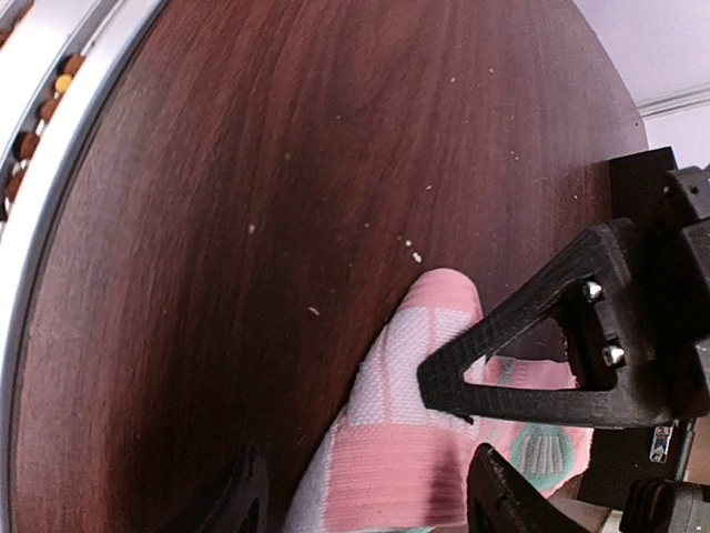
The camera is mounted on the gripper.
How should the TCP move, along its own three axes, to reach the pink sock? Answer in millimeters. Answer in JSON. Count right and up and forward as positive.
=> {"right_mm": 6, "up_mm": -5, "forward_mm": 3}
